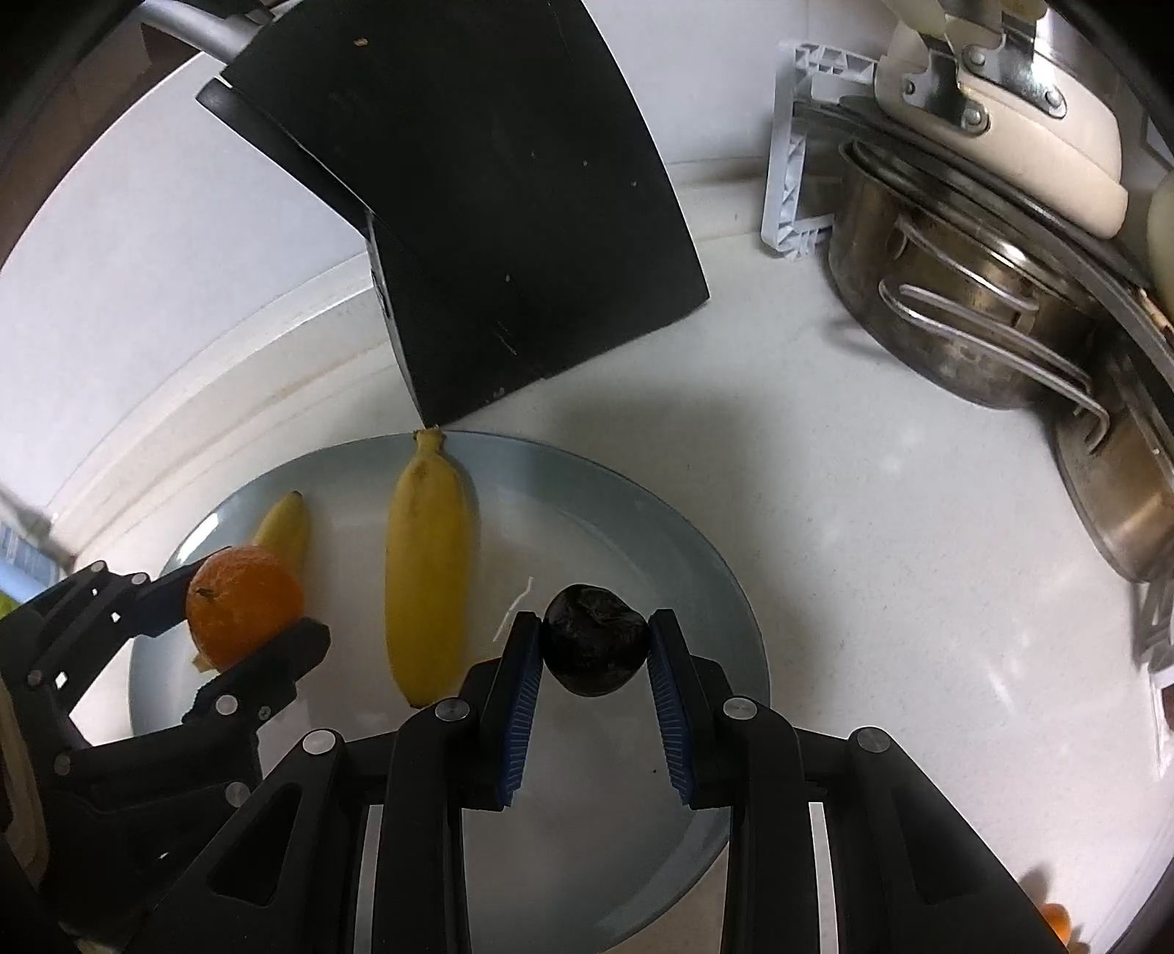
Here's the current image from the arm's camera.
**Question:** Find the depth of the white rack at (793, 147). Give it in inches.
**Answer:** 7.5 in

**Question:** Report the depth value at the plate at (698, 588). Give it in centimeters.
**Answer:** 14.4 cm

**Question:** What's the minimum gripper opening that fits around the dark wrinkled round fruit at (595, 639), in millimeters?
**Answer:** 28 mm

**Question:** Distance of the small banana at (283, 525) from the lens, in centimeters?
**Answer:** 16.8 cm

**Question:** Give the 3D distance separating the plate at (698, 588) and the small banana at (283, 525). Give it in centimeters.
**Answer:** 17.5 cm

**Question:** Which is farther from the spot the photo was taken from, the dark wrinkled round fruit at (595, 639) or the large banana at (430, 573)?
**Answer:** the large banana

